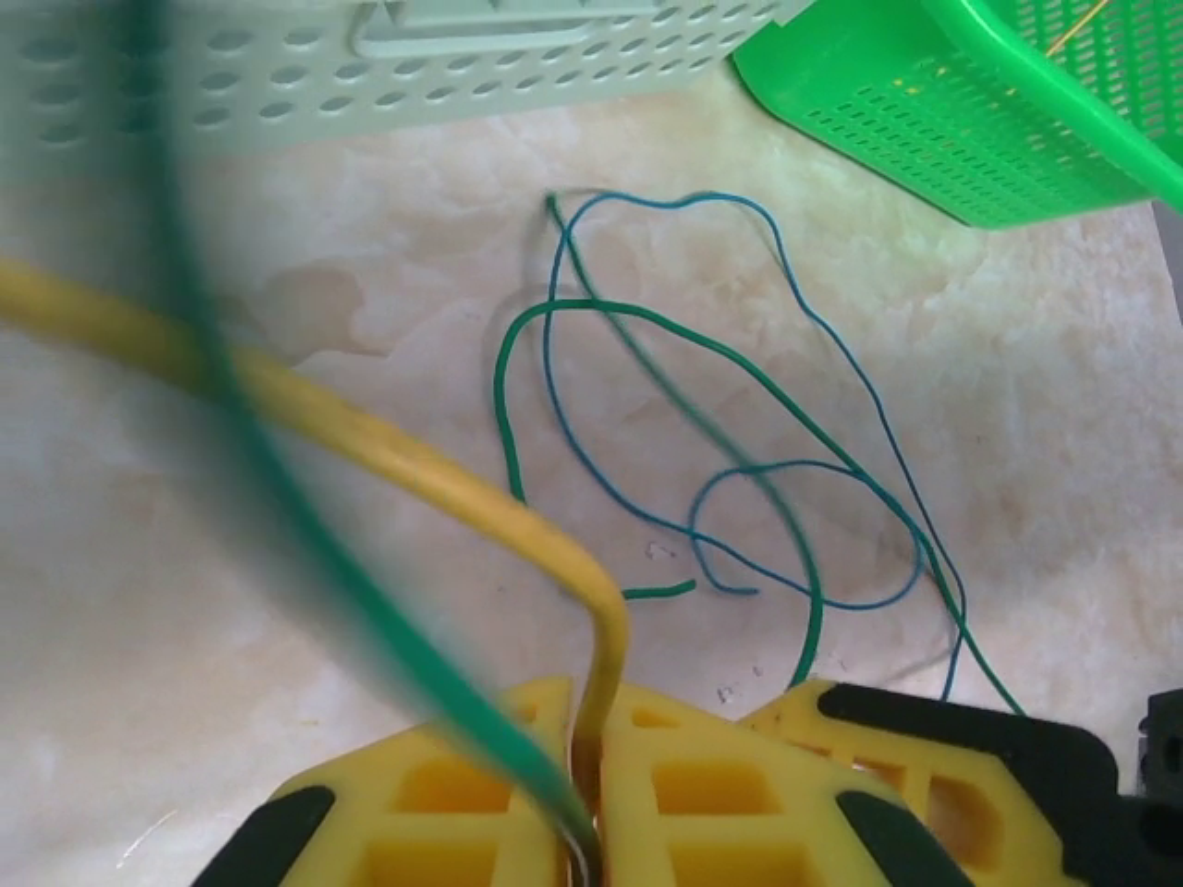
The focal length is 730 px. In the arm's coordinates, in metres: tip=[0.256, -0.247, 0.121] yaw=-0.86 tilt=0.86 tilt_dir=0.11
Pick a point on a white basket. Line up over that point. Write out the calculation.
White basket: pixel (268, 74)
Where the gripper would land: (347, 662)
Gap right in the image ≈ -0.040 m
Gap up in the image ≈ 0.123 m
Image right, in the arm's axes = (cos(yaw), sin(yaw)) = (cos(-0.86), sin(-0.86)) = (0.652, -0.758)
Image up, in the arm's axes = (-sin(yaw), cos(yaw)) = (0.758, 0.652)
Move = gap right · image right + gap up · image up = -0.040 · (0.652, -0.758) + 0.123 · (0.758, 0.652) = (0.067, 0.111) m
Target = tip + move = (0.256, -0.247) + (0.067, 0.111) = (0.323, -0.136) m
Distance to move = √(0.067² + 0.111²) = 0.130 m
Lined up before moving (within 0.02 m)? 0.130 ≥ 0.02, so no
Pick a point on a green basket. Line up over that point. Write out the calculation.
Green basket: pixel (943, 93)
Where the gripper would land: (347, 662)
Gap right in the image ≈ 0.167 m
Gap up in the image ≈ 0.190 m
Image right, in the arm's axes = (cos(yaw), sin(yaw)) = (cos(-0.86), sin(-0.86)) = (0.652, -0.758)
Image up, in the arm's axes = (-sin(yaw), cos(yaw)) = (0.758, 0.652)
Move = gap right · image right + gap up · image up = 0.167 · (0.652, -0.758) + 0.190 · (0.758, 0.652) = (0.253, -0.003) m
Target = tip + move = (0.256, -0.247) + (0.253, -0.003) = (0.509, -0.250) m
Distance to move = √(0.253² + (-0.003)²) = 0.253 m
Lined up before moving (within 0.02 m)? 0.253 ≥ 0.02, so no
